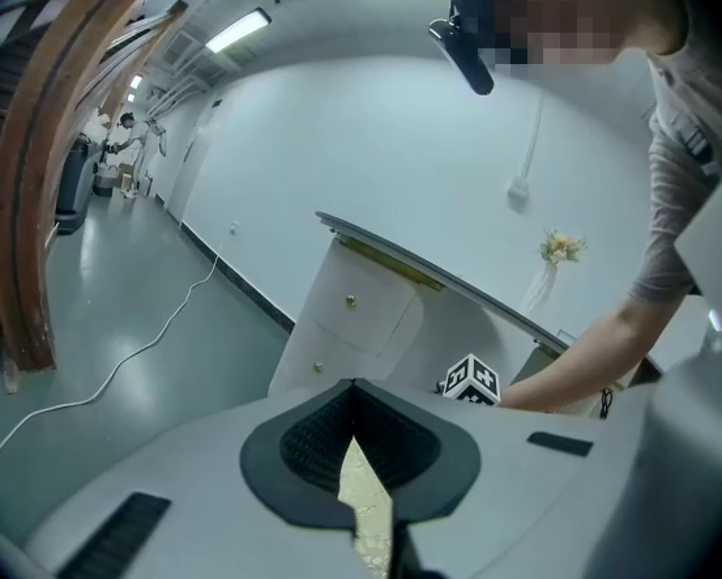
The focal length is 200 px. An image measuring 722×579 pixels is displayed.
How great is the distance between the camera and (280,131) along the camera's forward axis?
1243 millimetres

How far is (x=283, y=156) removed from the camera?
1.228 meters

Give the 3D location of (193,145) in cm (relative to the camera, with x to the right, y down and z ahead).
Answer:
(-227.1, -197.8, 180.9)

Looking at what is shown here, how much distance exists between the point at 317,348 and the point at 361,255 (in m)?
0.286

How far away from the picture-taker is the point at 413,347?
96.6 centimetres

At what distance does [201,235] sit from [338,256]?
1972mm

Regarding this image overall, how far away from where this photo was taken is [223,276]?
1.473 metres

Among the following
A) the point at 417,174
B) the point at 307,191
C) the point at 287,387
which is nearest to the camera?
the point at 287,387

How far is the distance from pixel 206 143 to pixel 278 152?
151.2cm

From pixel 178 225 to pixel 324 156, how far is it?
220.9 centimetres

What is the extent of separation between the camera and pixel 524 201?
2.489 feet

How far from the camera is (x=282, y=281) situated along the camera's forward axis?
49.39 inches

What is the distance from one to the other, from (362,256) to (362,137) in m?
0.998

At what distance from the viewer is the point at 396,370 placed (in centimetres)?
100.2

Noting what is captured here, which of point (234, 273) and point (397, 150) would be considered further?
point (234, 273)

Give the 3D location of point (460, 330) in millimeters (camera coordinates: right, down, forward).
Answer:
(474, 194, 884)

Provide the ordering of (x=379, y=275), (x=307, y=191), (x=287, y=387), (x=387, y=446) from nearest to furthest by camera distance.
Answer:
(x=387, y=446), (x=379, y=275), (x=287, y=387), (x=307, y=191)

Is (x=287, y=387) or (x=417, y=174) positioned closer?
(x=287, y=387)

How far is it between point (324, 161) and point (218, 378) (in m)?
1.329

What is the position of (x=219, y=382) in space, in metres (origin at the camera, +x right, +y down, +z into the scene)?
(-0.587, 0.394, 0.675)

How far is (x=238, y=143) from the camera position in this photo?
1.430 meters

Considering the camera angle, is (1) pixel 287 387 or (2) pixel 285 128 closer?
(1) pixel 287 387

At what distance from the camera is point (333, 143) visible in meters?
1.088
